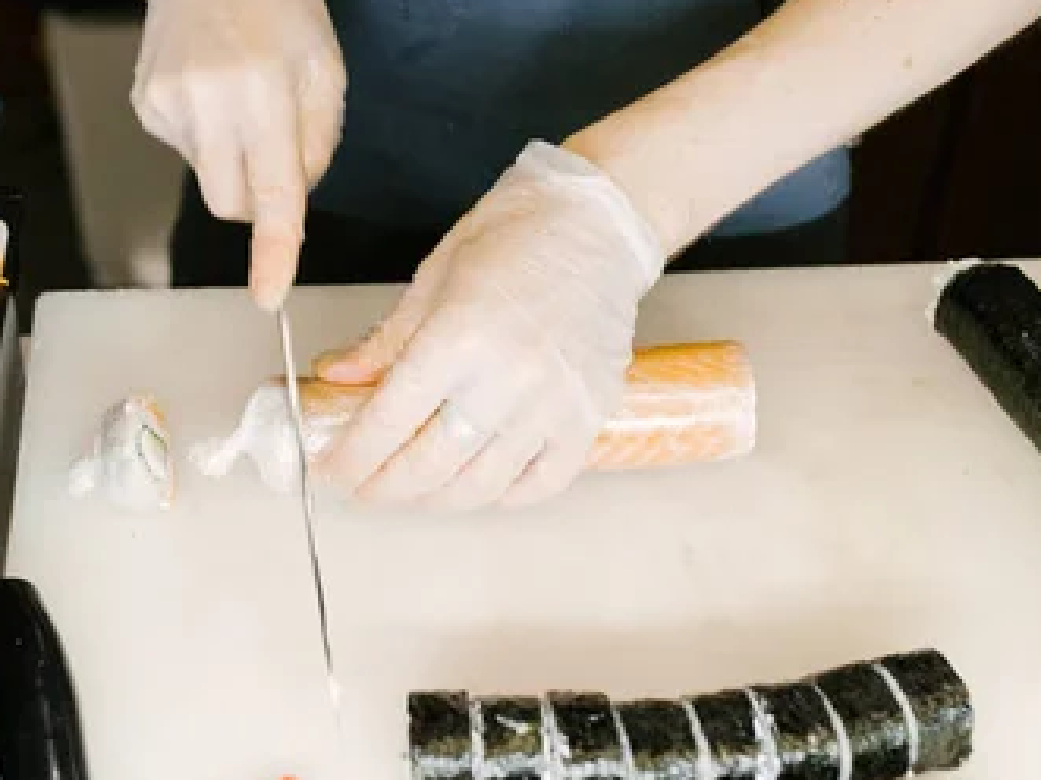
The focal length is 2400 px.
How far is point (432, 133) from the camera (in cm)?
98.6
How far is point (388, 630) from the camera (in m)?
0.841
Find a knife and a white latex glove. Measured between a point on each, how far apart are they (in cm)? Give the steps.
Knife: pixel (306, 501), depth ≈ 85.9 cm
White latex glove: pixel (243, 86), depth ≈ 84.8 cm
Offset in the image plane ≈ 14.9 cm
Depth offset = 85.9 − 84.8 = 1.1 cm
Distance = √(offset in the image plane² + depth offset²) = √(14.9² + 1.1²) = 14.9 cm
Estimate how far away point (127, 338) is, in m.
0.957
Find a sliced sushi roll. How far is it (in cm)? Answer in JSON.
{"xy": [687, 746], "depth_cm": 77.7}
